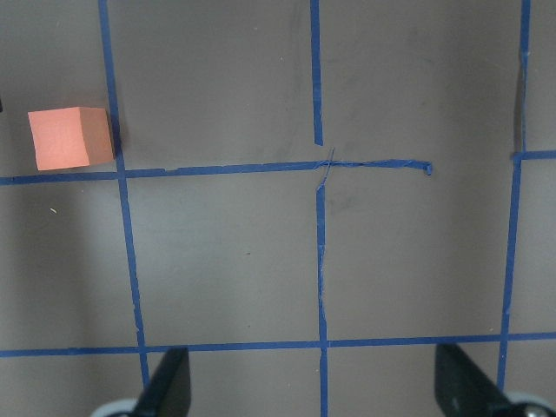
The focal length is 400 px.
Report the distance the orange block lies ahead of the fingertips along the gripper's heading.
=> 28 cm
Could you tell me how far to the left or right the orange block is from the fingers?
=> 24 cm left
